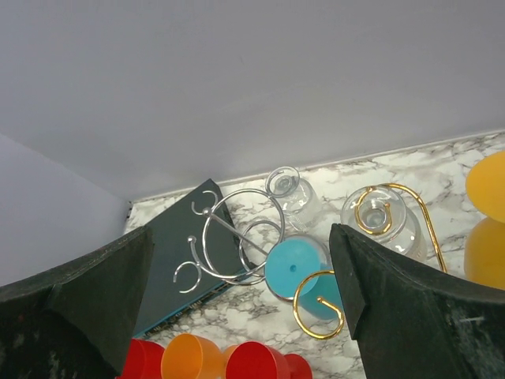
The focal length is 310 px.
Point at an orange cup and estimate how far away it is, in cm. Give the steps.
Position in the image: (192, 357)
Edges: (162, 356), (224, 356)
Size in pixels = 224 − 162 = 62 px
Real size ≈ 10.4 cm
Depth = focal length × real size / size in pixels = 310 × 10.4 / 62 = 52.0 cm
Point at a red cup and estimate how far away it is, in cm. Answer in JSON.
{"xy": [253, 361], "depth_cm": 45.6}
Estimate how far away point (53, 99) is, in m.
0.655
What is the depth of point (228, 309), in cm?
68.2
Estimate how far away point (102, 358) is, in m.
0.099
